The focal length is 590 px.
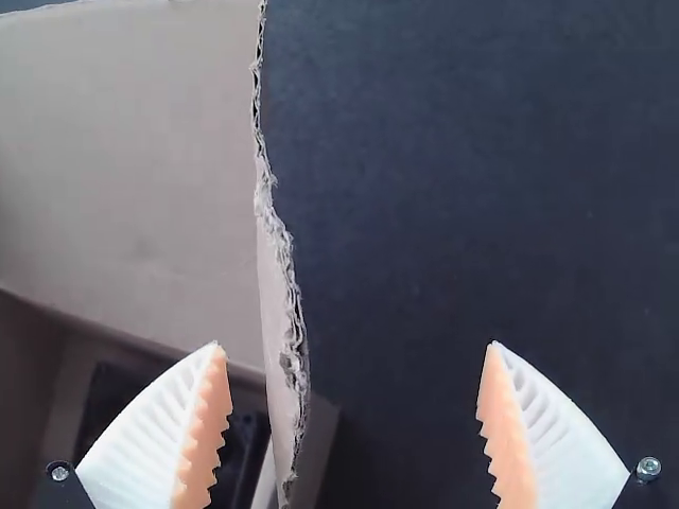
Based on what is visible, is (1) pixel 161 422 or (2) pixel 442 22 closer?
(1) pixel 161 422

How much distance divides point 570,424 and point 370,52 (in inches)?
11.80

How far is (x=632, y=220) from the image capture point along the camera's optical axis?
0.289 meters

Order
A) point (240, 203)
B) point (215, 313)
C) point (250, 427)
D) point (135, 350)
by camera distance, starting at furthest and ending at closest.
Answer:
point (135, 350) → point (250, 427) → point (215, 313) → point (240, 203)

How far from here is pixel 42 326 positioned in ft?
0.926

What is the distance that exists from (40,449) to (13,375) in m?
0.055

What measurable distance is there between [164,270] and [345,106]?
191mm

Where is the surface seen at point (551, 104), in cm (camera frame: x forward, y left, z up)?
(32.3, -12.3, 9.8)

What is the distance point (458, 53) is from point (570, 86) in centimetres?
7.5

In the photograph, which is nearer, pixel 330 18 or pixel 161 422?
pixel 161 422

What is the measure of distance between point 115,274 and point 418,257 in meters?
0.159

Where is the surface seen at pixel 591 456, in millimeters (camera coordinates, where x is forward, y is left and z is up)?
(102, -49, -38)

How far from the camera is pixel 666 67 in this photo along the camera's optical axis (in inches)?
12.71

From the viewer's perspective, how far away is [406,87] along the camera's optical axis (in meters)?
0.341

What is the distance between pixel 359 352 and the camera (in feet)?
0.940

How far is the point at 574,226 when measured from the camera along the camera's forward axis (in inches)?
11.54

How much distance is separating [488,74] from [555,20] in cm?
7.7

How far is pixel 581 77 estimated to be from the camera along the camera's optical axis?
327 mm

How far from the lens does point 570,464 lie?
0.100m

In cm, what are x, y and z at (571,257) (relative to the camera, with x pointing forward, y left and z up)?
(28.7, -11.7, 0.5)

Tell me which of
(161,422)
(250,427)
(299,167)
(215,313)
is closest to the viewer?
(161,422)

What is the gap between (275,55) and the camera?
1.202 ft

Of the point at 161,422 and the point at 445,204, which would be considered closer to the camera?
the point at 161,422
